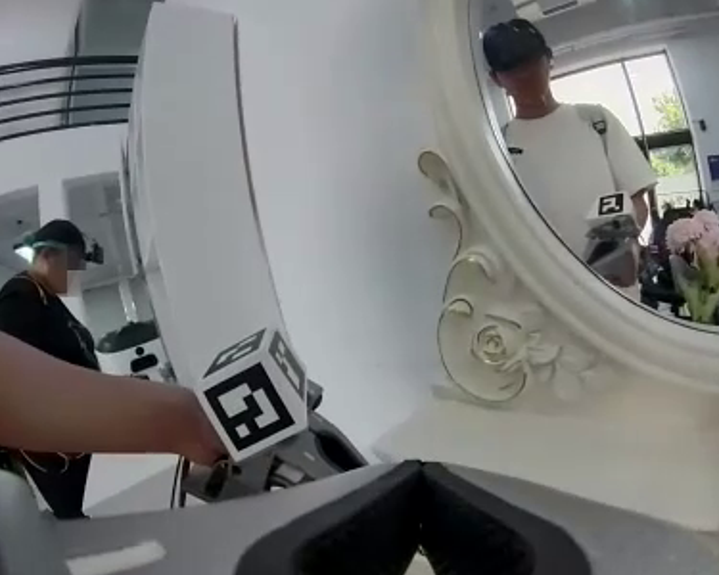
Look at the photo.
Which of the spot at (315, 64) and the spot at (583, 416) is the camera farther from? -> the spot at (315, 64)
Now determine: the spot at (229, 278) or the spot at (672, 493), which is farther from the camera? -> the spot at (229, 278)
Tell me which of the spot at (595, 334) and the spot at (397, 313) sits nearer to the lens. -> the spot at (595, 334)
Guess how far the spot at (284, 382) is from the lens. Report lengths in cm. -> about 19.9 cm
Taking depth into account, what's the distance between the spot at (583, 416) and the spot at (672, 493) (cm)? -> about 12.5 cm
